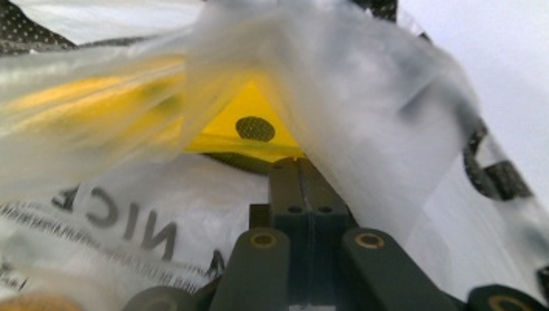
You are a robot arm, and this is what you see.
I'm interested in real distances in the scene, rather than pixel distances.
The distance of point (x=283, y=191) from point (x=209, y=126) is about 53 millimeters.
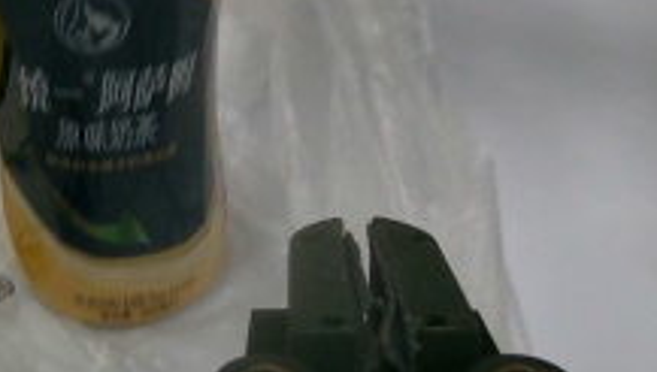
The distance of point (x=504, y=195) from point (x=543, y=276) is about 35 millimeters.
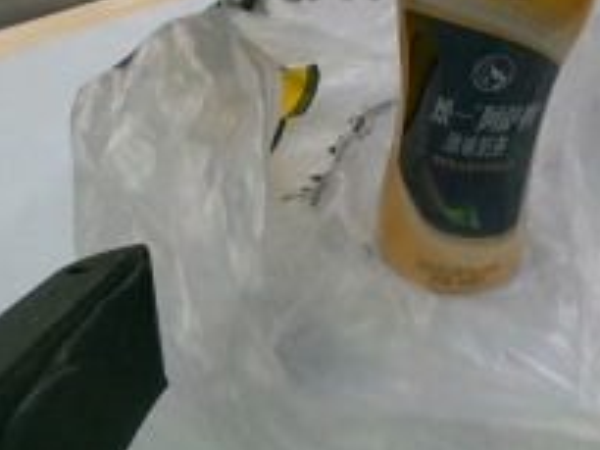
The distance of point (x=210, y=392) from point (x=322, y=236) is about 80 millimeters.
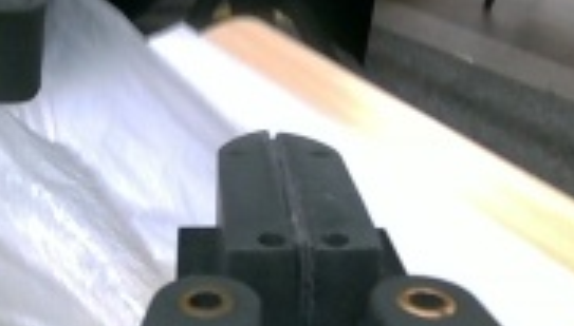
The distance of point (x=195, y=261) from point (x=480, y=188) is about 375 millimeters.
